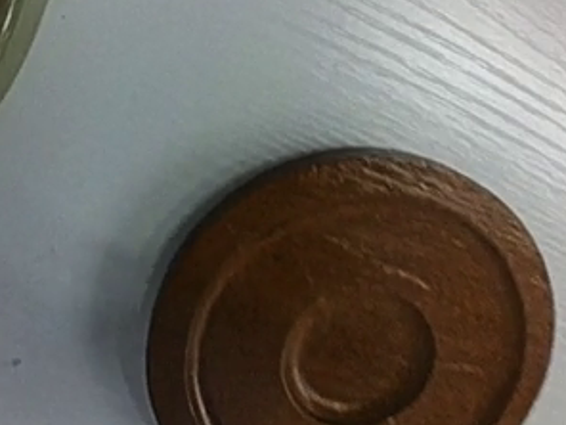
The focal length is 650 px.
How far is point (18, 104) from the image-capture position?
0.485 ft

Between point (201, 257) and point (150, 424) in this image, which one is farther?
point (150, 424)

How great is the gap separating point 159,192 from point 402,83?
65 millimetres

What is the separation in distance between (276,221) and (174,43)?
48 mm

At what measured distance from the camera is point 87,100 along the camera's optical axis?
5.88 inches

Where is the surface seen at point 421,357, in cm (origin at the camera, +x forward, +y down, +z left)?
(17.0, 3.9, -3.7)

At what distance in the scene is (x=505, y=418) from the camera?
0.173 m

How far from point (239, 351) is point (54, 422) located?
61 mm

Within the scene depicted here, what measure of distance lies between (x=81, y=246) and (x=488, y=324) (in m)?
0.108

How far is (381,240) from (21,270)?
0.092 meters

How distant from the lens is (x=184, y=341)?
0.157 meters

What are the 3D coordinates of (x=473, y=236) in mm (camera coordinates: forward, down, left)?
(159, 6, -48)

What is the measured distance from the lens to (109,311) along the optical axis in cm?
16.4

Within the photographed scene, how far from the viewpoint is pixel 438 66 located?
0.156 m

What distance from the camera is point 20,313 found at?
0.531ft

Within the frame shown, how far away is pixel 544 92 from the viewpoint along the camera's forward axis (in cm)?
16.0

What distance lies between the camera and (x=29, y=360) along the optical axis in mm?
166

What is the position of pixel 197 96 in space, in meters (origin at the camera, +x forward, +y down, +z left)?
(0.152, -0.027, 0.020)

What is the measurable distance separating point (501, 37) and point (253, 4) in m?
0.063

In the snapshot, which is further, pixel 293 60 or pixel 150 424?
pixel 150 424
